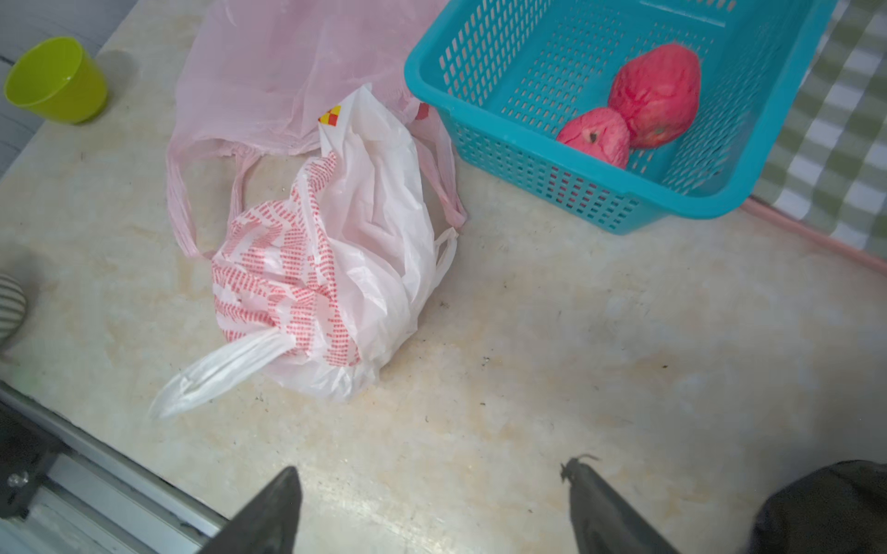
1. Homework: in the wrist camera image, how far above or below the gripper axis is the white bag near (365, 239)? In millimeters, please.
21mm up in the wrist view.
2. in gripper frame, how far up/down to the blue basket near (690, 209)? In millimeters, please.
Go 45mm up.
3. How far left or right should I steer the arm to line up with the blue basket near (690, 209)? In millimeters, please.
Around 154mm right.
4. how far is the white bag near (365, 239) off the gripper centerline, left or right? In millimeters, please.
Roughly 53mm left.
